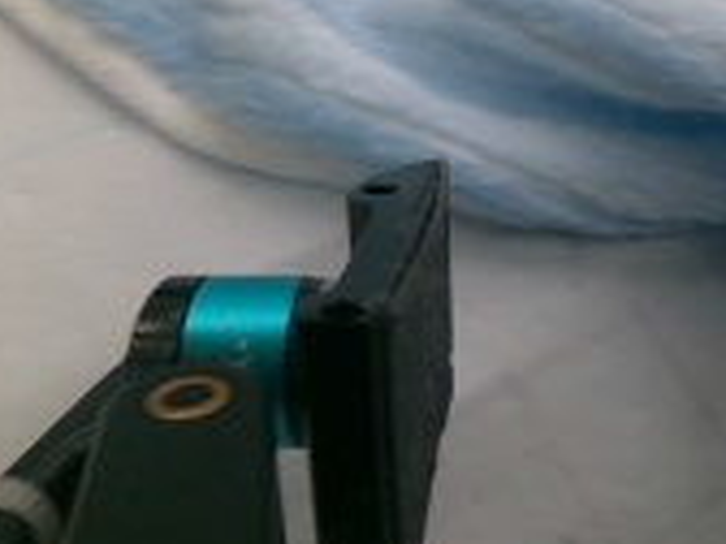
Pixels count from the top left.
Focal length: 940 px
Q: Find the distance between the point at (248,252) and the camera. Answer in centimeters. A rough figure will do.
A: approximately 12 centimeters
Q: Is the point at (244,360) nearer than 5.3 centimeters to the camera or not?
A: no
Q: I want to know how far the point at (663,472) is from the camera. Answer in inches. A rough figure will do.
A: approximately 4 inches
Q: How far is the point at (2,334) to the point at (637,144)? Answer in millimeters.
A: approximately 78 millimeters
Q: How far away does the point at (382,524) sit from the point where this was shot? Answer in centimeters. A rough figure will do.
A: approximately 8 centimeters
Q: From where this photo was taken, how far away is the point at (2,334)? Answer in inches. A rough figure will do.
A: approximately 5 inches
